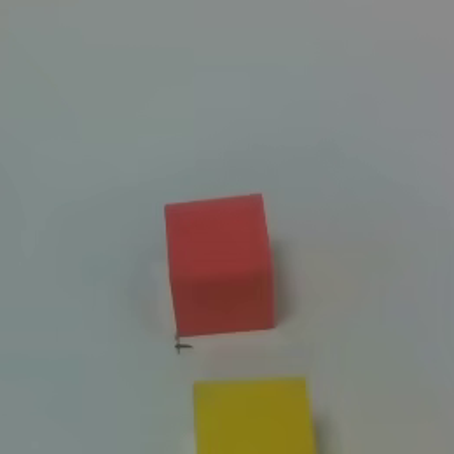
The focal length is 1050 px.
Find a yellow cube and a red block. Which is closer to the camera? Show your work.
Yellow cube: pixel (254, 428), depth: about 36.1 cm
Red block: pixel (219, 254), depth: about 41.0 cm
Comparison: 36.1 < 41.0
Closer: yellow cube
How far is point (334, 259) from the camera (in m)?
0.446
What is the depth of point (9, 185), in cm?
51.1
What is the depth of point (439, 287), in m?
0.426
